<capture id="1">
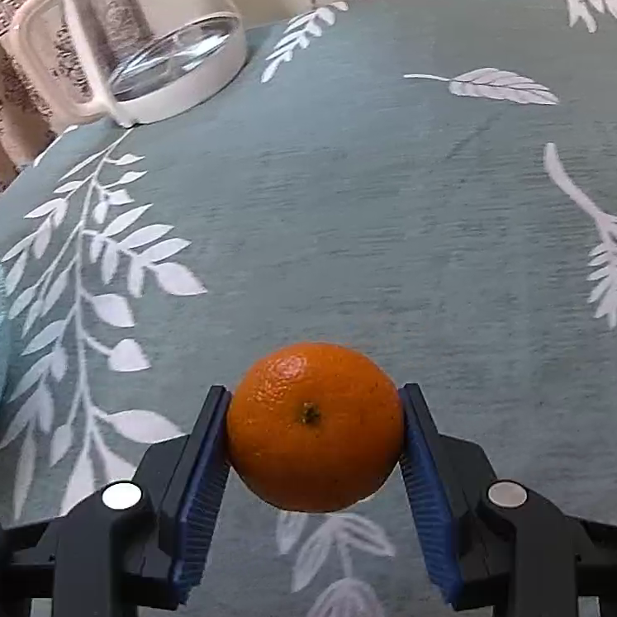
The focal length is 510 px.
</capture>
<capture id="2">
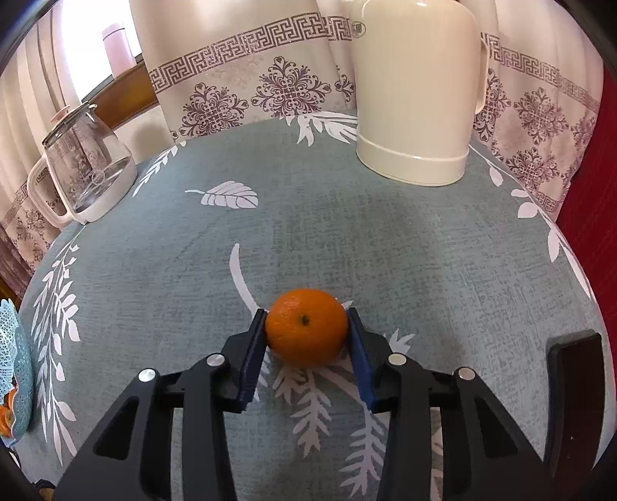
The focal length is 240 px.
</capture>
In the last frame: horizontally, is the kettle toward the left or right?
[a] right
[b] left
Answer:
[a] right
